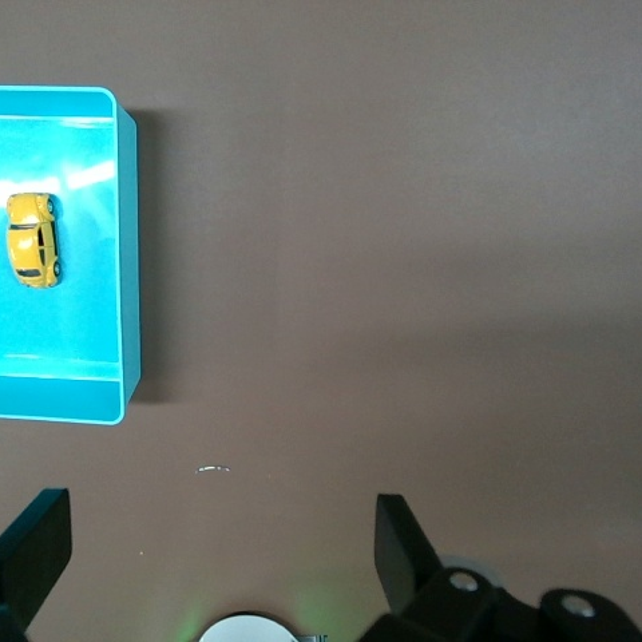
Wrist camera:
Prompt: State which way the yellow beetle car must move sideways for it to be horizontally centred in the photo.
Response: right

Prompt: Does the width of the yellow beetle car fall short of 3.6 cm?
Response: no

